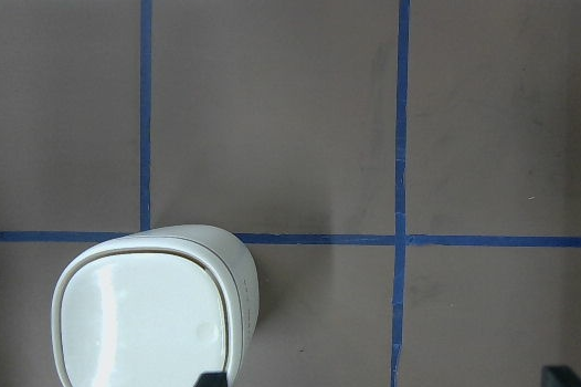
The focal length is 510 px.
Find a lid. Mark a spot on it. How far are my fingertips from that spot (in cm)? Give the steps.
Where the fingertips would meet: pixel (382, 383), depth: about 16.0 cm
Lid: pixel (140, 316), depth: about 35.6 cm
Forward = object depth - fingertip depth = 35.6 - 16.0 = 19.6 cm
Right of the fingertips: about -15.5 cm
Down from the fingertips: about 2.8 cm
Distance = sqrt(forward^2 + right^2 + down^2) = sqrt(19.6^2 + (-15.5)^2 + 2.8^2) = 25.1 cm
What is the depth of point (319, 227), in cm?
48.8
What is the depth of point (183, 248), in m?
0.355
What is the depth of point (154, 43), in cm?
47.6
